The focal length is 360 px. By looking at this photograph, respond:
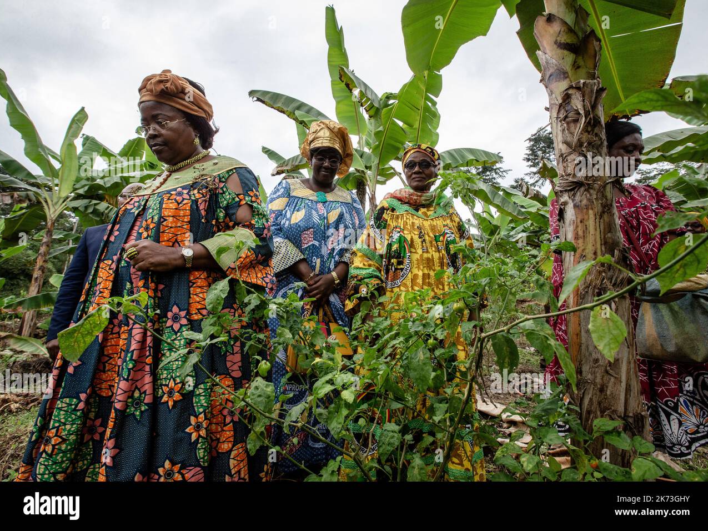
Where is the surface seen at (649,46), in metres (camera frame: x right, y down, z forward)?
(1.51, -1.12, 1.80)

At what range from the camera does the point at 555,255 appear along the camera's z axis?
2148mm

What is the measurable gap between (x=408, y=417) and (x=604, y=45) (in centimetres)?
210

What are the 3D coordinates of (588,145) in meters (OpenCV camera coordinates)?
(0.74, -0.38, 1.12)

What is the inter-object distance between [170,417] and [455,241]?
166 centimetres

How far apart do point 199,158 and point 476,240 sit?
9.75 ft

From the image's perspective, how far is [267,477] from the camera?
1.54m

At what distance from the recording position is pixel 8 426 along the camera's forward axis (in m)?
3.07

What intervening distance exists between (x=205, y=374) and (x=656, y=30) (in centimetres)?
267

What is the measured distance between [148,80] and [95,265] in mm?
875

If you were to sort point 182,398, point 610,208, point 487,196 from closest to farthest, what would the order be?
point 610,208
point 182,398
point 487,196

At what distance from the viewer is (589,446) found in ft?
3.47

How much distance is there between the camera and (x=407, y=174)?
95.9 inches

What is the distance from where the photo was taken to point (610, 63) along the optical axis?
1905mm

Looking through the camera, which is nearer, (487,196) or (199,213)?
(199,213)

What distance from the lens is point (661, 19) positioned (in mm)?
1734

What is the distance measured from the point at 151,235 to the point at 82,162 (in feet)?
15.9

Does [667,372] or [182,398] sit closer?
[182,398]

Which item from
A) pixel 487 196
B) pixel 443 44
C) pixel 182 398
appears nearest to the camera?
pixel 182 398

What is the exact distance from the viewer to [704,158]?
3.14 meters

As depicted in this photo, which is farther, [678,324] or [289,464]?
[289,464]

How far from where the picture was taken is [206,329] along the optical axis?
3.42 ft

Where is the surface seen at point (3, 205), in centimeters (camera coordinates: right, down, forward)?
(-849, -145, 867)
